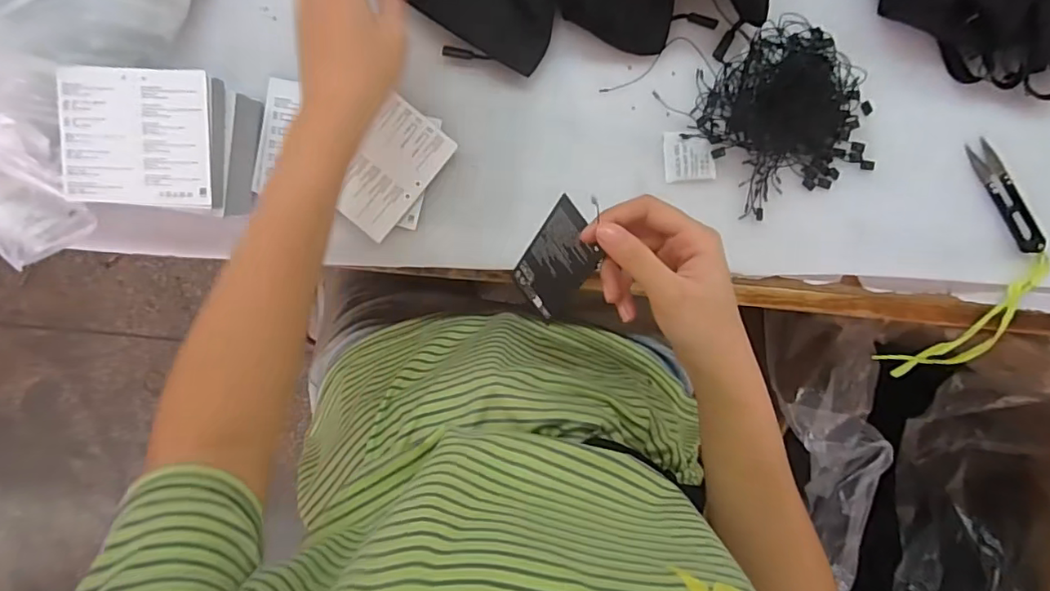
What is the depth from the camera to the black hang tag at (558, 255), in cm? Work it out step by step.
Opposite edges: (587, 222), (525, 297)
True span across the view ≈ 6.7 cm
Apparent span = sqrt((587 - 525)^2 + (297 - 222)^2) = 97 px
Focal length ≈ 540 px
Distance = focal length * true span / apparent span = 540 * 6.7 / 97 = 37.3 cm
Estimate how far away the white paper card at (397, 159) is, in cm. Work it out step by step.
Opposite edges: (426, 116), (351, 222)
True span across the view ≈ 10.3 cm
Apparent span = sqrt((426 - 351)^2 + (222 - 116)^2) = 130 px
Distance = focal length * true span / apparent span = 540 * 10.3 / 130 = 42.8 cm
